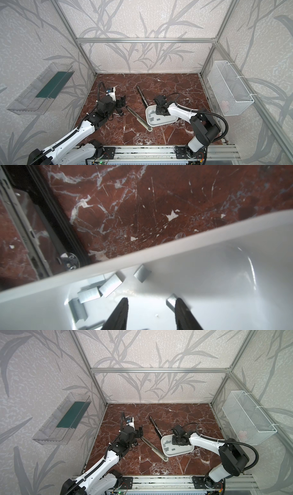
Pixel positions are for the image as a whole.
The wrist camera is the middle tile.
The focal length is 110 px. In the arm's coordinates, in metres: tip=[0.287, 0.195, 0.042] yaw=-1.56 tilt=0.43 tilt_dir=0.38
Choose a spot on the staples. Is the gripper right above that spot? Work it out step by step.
Staples: at (110, 285)
Where the gripper would land: (152, 288)
Gap right in the picture ≈ -0.047 m
Gap up in the picture ≈ 0.003 m
Picture right, in the arm's axes = (cos(yaw), sin(yaw)) = (cos(-1.56), sin(-1.56)) = (0.011, -1.000)
Picture up, in the arm's axes = (-sin(yaw), cos(yaw)) = (1.000, 0.011)
Move = gap right × picture right + gap up × picture up = -0.047 × (0.011, -1.000) + 0.003 × (1.000, 0.011) = (0.002, 0.047) m
Goal = tip + move = (0.287, 0.195) + (0.002, 0.047) = (0.289, 0.242) m
Length of the move = √(0.002² + 0.047²) = 0.047 m
Lined up (within 0.02 m)? 0.047 ≥ 0.02, so no
